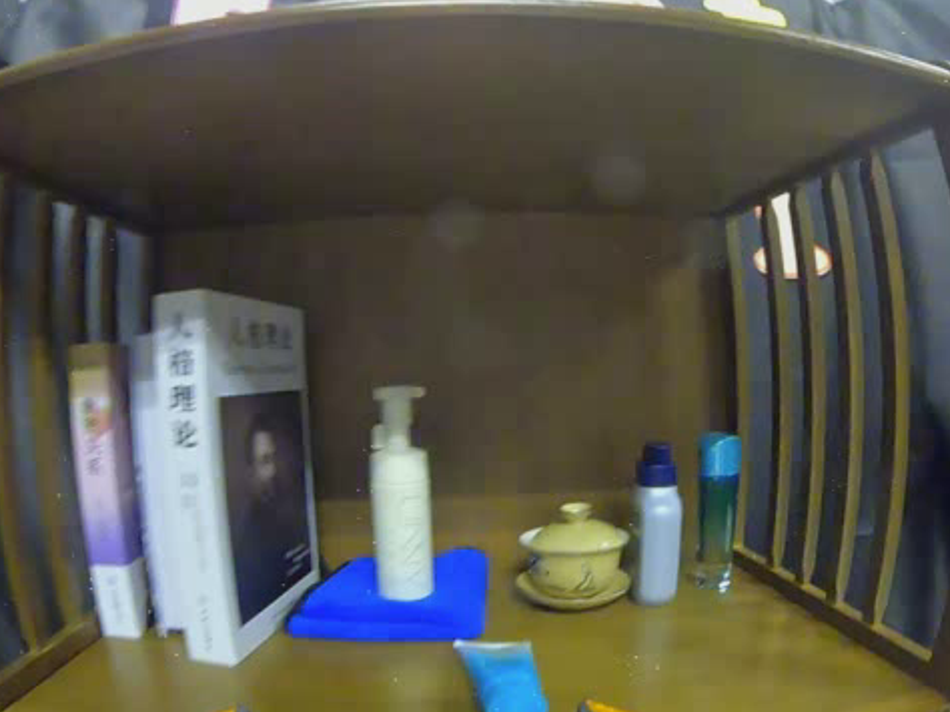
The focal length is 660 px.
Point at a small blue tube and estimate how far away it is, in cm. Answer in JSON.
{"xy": [504, 686], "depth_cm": 30.5}
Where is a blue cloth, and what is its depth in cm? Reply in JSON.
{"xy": [395, 620], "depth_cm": 43.0}
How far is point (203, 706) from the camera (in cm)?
32.9
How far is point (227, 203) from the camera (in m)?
0.475
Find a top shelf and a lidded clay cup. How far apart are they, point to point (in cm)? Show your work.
Top shelf: at (429, 93), depth ≈ 28.7 cm
Lidded clay cup: at (574, 556), depth ≈ 44.3 cm
Gap in the image plane ≈ 31.2 cm
Depth gap = 44.3 - 28.7 = 15.6 cm
Total distance = √(gap in the image plane² + depth gap²) = √(31.2² + 15.6²) = 34.9 cm
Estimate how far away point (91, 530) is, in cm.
41.2
